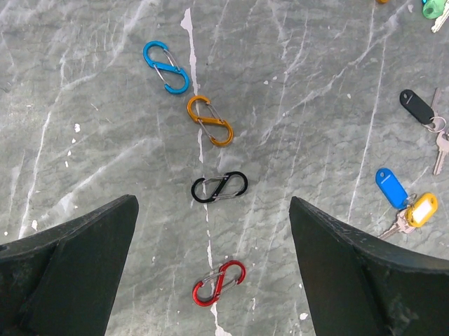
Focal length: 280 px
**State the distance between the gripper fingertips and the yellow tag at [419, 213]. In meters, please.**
0.255

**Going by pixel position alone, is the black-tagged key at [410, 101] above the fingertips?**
yes

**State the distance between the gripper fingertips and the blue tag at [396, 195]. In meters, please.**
0.228

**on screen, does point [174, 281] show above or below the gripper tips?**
below

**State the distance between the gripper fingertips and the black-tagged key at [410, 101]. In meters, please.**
0.275

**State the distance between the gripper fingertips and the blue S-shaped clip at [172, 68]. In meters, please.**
0.148

